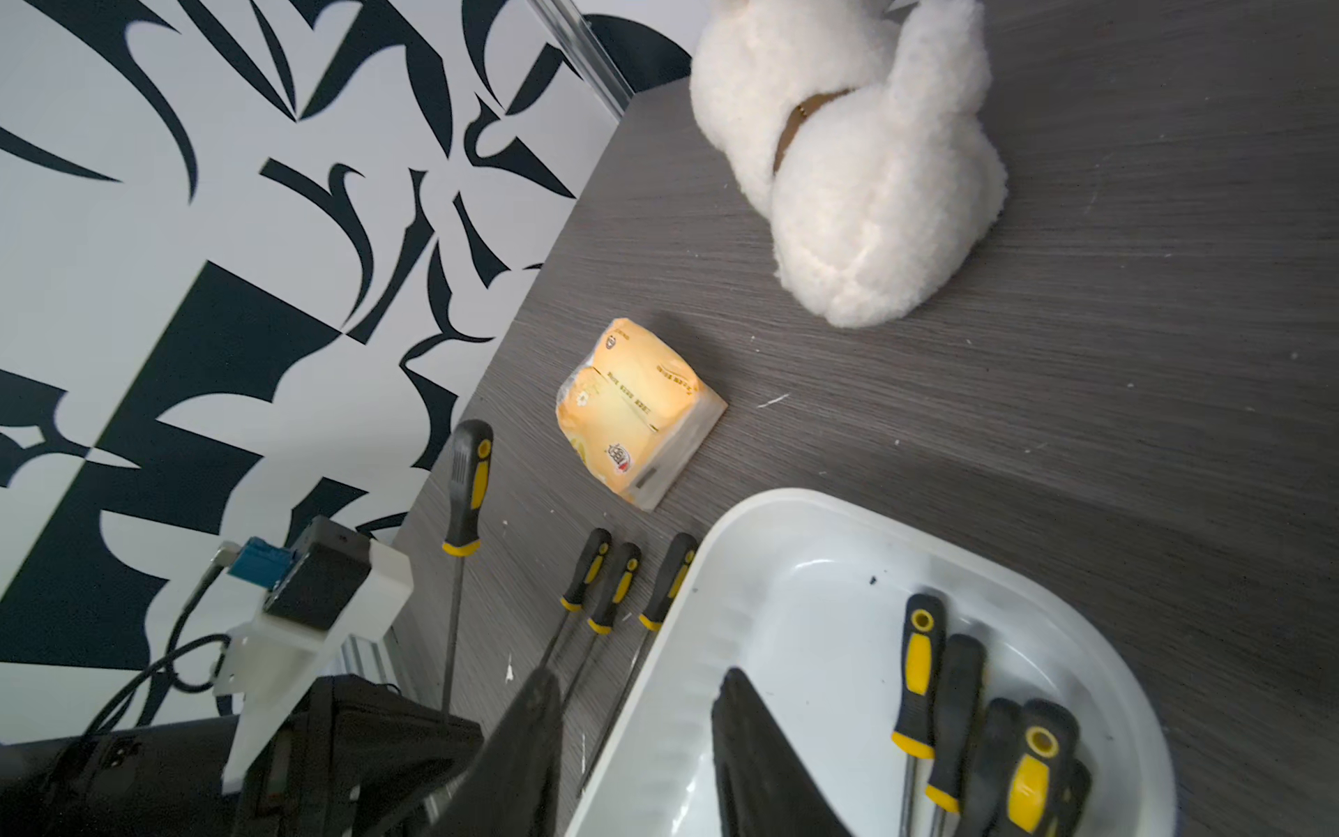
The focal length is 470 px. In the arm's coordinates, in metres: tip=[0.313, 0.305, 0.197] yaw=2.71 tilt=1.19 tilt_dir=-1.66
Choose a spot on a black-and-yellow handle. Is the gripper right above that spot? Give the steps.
Black-and-yellow handle: at (927, 620)
Where the gripper would land: (647, 689)
Error right in the picture: about 0.025 m
Error up in the picture: about 0.038 m
Picture right, in the arm's axes = (cos(yaw), sin(yaw)) = (cos(2.71), sin(2.71)) = (-0.908, 0.418)
Picture up, in the arm's axes = (-sin(yaw), cos(yaw)) = (-0.418, -0.908)
Move = error right * picture right + error up * picture up = 0.025 * (-0.908, 0.418) + 0.038 * (-0.418, -0.908) = (-0.039, -0.024) m
New position = tip + move = (0.313, 0.305) + (-0.039, -0.024) = (0.274, 0.281) m
Length of the move = sqrt((-0.039)^2 + (-0.024)^2) = 0.046 m
Lined up (within 0.02 m)? 0.046 >= 0.02, so no
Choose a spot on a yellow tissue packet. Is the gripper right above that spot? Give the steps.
Yellow tissue packet: at (639, 411)
Where the gripper would land: (647, 689)
Error right in the picture: about -0.113 m
Error up in the picture: about 0.185 m
Picture right, in the arm's axes = (cos(yaw), sin(yaw)) = (cos(2.71), sin(2.71)) = (-0.908, 0.418)
Picture up, in the arm's axes = (-sin(yaw), cos(yaw)) = (-0.418, -0.908)
Move = error right * picture right + error up * picture up = -0.113 * (-0.908, 0.418) + 0.185 * (-0.418, -0.908) = (0.025, -0.215) m
New position = tip + move = (0.313, 0.305) + (0.025, -0.215) = (0.338, 0.090) m
Length of the move = sqrt(0.025^2 + (-0.215)^2) = 0.216 m
Lined up (within 0.02 m)? 0.216 >= 0.02, so no
